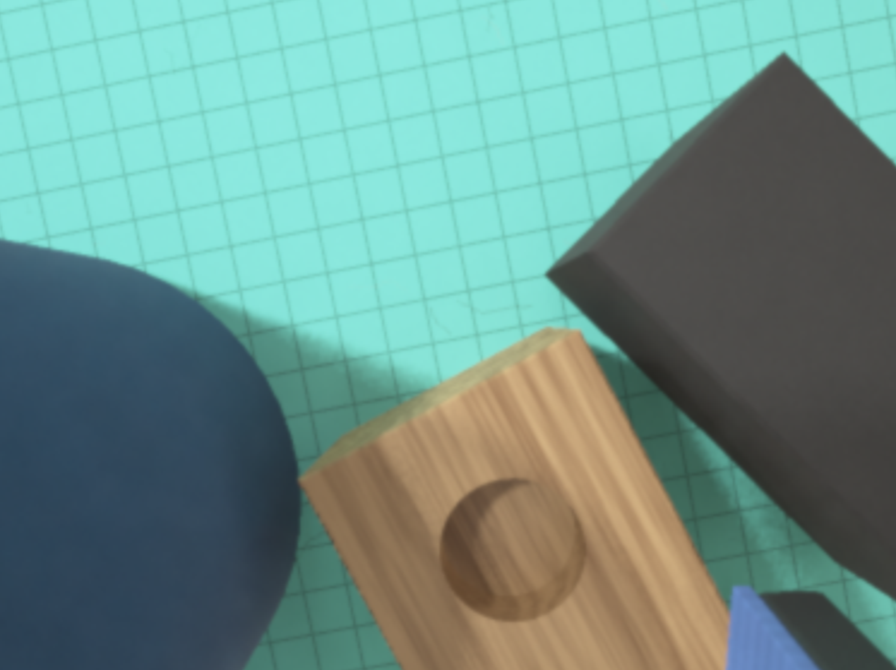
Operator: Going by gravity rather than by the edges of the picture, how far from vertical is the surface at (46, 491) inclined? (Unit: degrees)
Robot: 0°
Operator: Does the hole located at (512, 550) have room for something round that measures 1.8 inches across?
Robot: nope
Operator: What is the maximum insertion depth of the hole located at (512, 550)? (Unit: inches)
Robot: 0.5 inches
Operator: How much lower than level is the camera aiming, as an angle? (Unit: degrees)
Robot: 89°
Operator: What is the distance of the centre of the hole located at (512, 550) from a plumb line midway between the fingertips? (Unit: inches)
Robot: 0.9 inches
